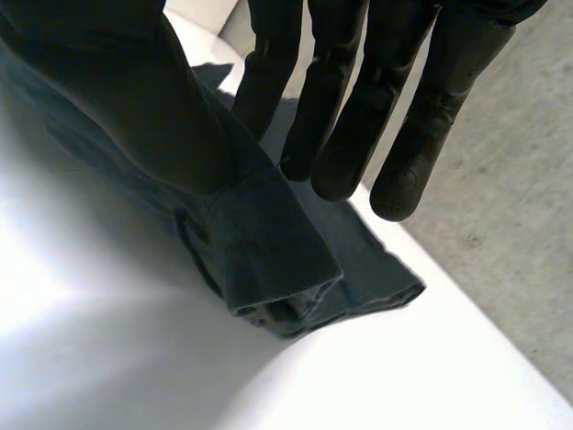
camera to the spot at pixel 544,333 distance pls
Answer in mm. 573 millimeters
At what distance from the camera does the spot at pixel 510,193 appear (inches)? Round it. 23 inches
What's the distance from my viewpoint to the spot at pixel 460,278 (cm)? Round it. 64 centimeters
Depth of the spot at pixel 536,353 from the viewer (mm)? 579 millimeters
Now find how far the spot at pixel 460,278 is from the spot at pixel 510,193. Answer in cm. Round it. 17 centimeters
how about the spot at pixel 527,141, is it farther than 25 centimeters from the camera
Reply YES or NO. YES
